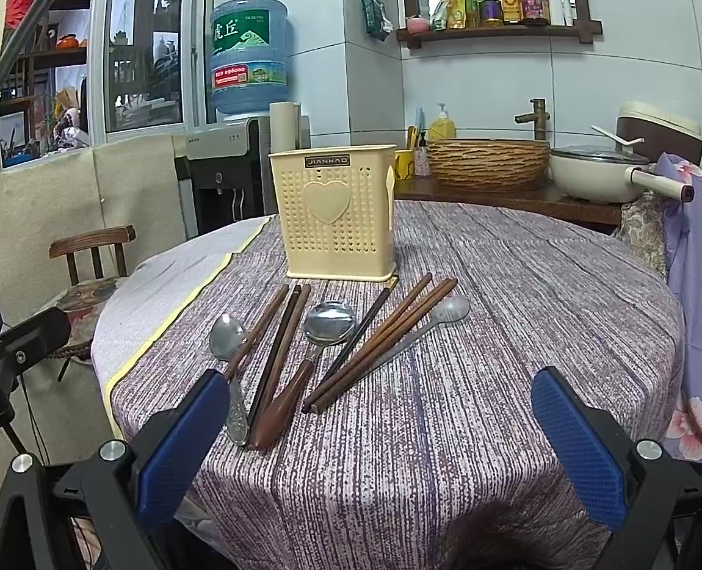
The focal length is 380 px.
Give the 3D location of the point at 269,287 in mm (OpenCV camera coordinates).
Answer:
(-96, 4, 438)

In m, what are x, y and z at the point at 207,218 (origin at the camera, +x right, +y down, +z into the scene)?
(-0.484, -0.218, 1.187)

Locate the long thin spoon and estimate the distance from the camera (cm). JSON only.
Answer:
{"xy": [433, 323], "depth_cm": 33.2}

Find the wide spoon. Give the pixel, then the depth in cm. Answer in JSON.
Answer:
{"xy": [328, 323], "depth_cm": 31.5}

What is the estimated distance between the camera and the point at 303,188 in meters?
0.415

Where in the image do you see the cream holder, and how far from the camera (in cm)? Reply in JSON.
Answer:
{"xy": [336, 212], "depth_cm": 41.5}

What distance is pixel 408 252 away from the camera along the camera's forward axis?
1.699 ft

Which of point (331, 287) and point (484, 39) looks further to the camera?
point (484, 39)

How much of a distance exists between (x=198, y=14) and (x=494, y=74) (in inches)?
43.53

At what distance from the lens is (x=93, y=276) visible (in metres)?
0.875

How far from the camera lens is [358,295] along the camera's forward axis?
40.1 centimetres

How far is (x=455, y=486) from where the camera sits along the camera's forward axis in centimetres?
17.1

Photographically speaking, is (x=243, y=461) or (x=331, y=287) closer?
(x=243, y=461)

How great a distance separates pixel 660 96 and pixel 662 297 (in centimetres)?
107.0

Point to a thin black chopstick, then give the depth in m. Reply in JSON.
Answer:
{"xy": [364, 328], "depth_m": 0.333}

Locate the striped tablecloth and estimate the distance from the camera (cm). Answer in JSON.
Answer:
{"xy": [487, 420], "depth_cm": 21.2}

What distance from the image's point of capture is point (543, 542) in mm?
193

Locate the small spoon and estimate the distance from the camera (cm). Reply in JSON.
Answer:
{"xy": [227, 338], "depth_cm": 30.9}

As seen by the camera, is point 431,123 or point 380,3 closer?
point 380,3

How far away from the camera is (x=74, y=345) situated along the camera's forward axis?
0.562m

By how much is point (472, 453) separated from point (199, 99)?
1.375m

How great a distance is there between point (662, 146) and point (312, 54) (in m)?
1.106

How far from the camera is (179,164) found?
1.126 meters
